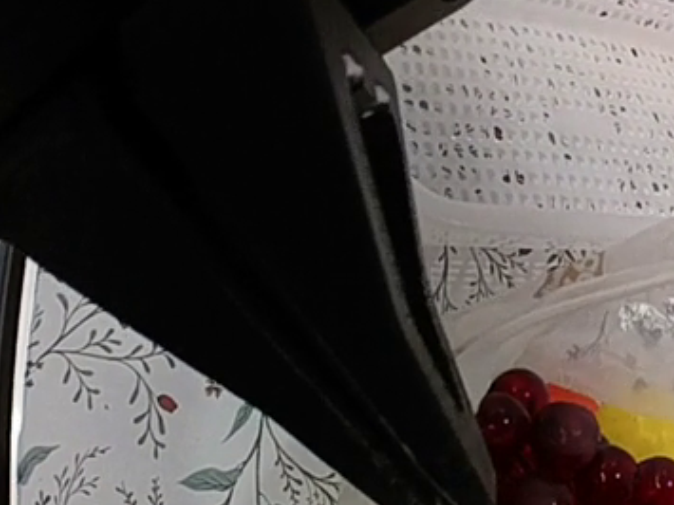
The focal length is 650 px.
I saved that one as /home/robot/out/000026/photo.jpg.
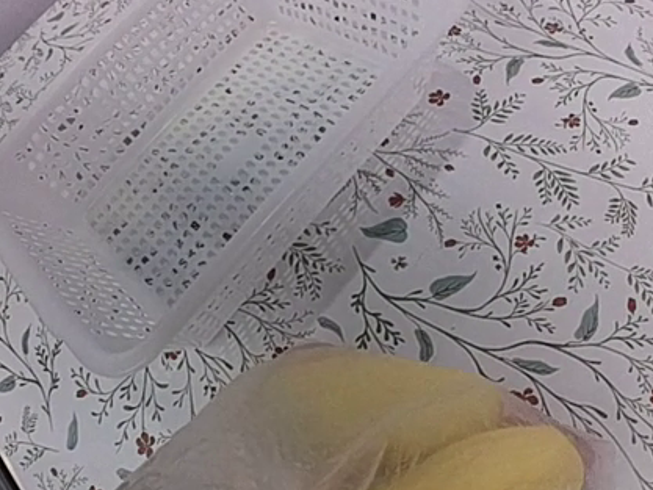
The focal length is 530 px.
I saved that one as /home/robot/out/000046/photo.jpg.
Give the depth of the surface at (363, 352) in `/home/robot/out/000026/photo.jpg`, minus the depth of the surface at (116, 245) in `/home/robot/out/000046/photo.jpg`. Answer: -36.0 centimeters
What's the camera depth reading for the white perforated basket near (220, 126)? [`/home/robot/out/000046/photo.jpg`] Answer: 46.1 centimeters
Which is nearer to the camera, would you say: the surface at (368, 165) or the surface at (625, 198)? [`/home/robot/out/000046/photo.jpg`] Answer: the surface at (625, 198)
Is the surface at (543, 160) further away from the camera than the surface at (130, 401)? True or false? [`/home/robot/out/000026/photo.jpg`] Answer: true
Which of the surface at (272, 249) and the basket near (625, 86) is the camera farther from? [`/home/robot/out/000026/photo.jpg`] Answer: the basket near (625, 86)
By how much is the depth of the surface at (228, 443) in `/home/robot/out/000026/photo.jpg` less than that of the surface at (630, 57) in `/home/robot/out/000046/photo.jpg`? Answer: 8.2 centimeters
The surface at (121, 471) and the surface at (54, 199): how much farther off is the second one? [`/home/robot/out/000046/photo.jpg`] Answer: 8.9 centimeters
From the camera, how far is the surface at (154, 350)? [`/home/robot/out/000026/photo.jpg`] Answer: 32.0 centimeters
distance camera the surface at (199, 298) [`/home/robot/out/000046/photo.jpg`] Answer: 27.6 centimeters
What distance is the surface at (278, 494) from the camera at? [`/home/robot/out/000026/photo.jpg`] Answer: 29.9 centimeters
